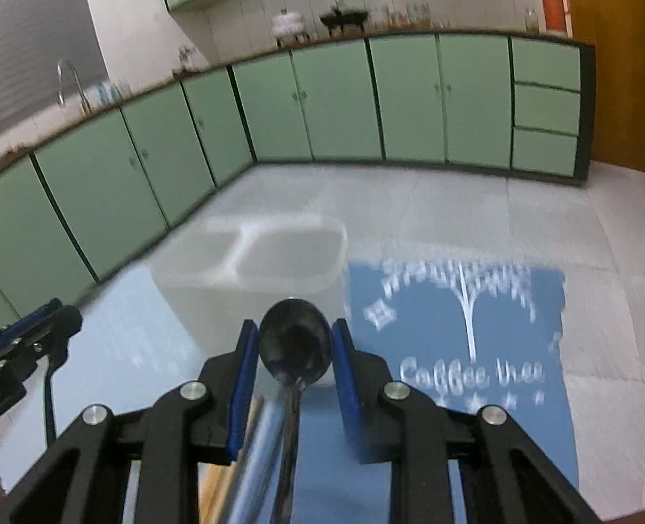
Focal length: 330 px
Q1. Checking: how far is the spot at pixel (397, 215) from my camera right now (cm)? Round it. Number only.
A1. 142

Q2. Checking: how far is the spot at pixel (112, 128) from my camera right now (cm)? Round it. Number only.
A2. 120

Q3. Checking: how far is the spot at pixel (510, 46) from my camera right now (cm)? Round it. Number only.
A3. 109

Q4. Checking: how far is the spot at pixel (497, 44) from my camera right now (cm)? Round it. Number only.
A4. 112

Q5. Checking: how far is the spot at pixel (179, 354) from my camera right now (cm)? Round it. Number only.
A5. 32

